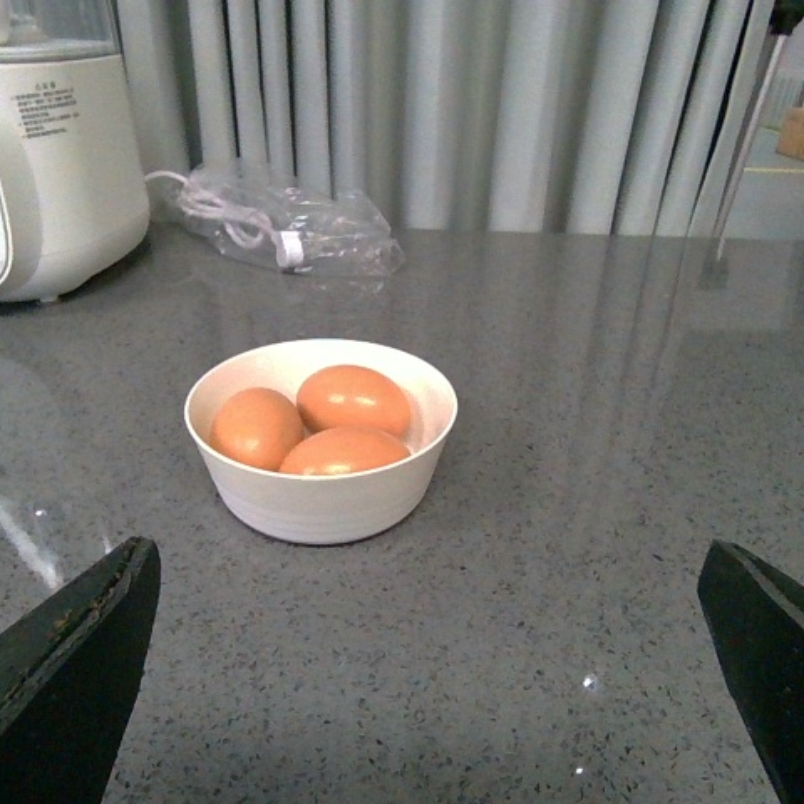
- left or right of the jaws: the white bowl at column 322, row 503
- Left, as far as I can tell.
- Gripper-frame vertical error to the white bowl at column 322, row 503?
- Move 3.5 in down.
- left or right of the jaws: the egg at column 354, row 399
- Left, as far as I can tell.
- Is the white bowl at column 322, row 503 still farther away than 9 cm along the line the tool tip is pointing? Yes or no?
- yes
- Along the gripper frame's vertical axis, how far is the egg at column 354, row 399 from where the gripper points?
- Shift 3.3 in down.
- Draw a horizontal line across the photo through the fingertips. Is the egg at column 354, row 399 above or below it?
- In the photo, the egg at column 354, row 399 is above the fingertips.
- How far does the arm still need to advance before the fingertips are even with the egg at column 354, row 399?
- 7.8 in or so.
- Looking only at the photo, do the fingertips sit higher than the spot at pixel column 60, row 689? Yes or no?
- Yes.
